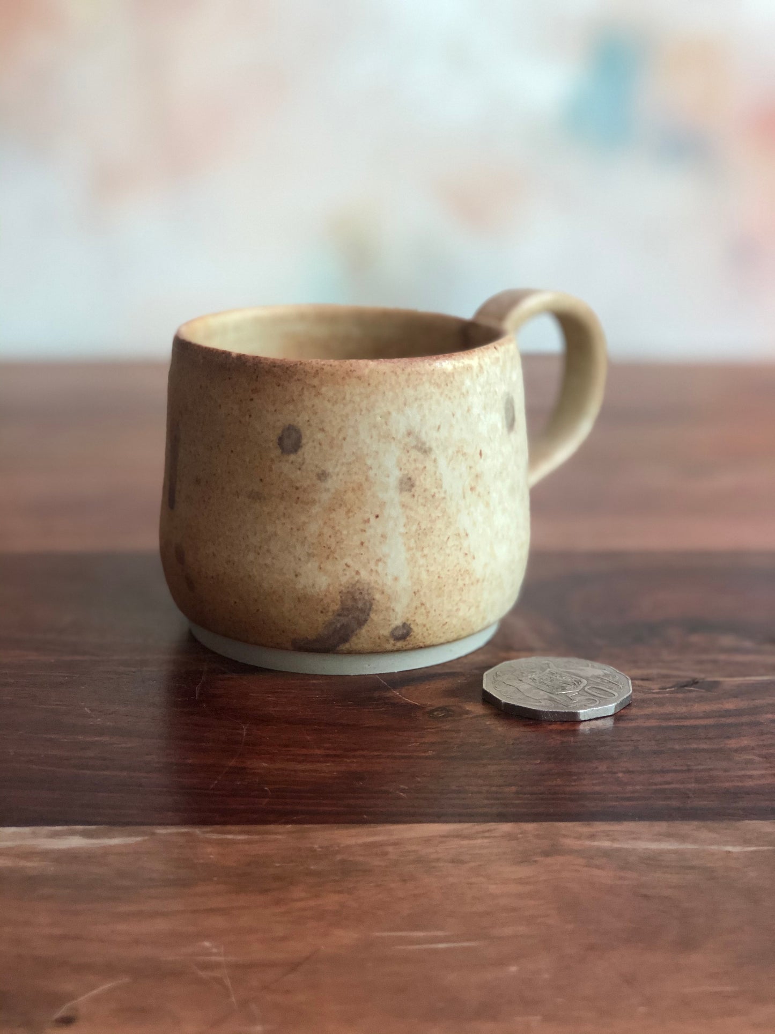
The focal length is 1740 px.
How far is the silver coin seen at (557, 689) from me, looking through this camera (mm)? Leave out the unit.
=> 393
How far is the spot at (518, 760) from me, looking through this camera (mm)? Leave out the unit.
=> 364
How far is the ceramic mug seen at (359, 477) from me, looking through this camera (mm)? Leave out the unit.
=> 375
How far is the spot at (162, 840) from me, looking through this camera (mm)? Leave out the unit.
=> 334
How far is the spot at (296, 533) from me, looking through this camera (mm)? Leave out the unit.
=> 377
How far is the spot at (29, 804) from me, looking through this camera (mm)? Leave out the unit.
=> 344
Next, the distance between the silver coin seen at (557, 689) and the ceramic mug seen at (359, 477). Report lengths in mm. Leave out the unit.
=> 68
